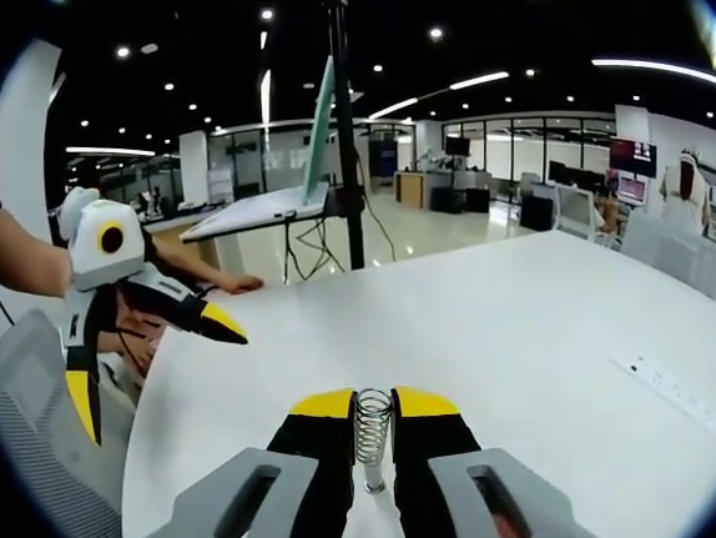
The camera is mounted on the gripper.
Q: Tell me which of the point at (413,241) and the point at (311,301) sits nearer to the lens.
A: point at (311,301)
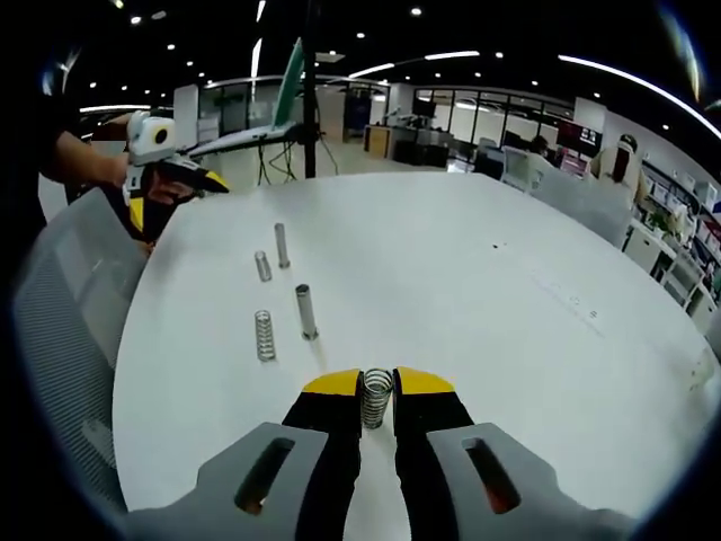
Q: Tell me which of the point at (406,159) and the point at (331,223) sits nearer to the lens.
A: point at (331,223)
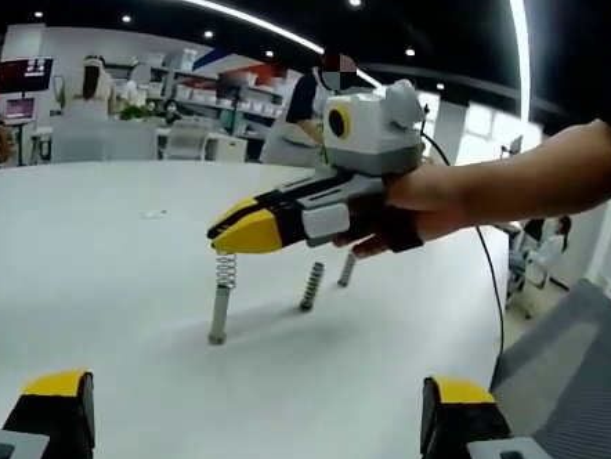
Q: Tell me which of the point at (201,40) and the point at (134,444) sits nearer to the lens.
A: point at (134,444)
